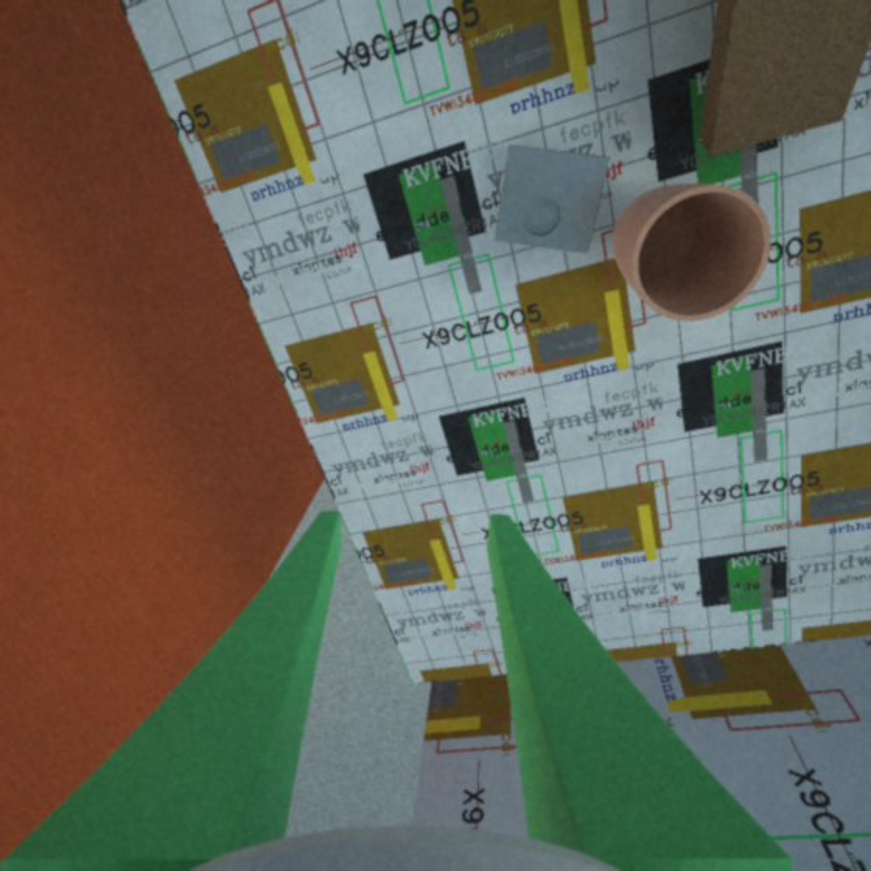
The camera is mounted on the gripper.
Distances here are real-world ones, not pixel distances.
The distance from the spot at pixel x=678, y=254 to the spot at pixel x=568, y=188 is 8.6 cm.
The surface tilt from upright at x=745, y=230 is 1 degree.
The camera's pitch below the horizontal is 62 degrees.
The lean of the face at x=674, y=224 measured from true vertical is 90 degrees.
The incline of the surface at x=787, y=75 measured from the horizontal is 34 degrees.
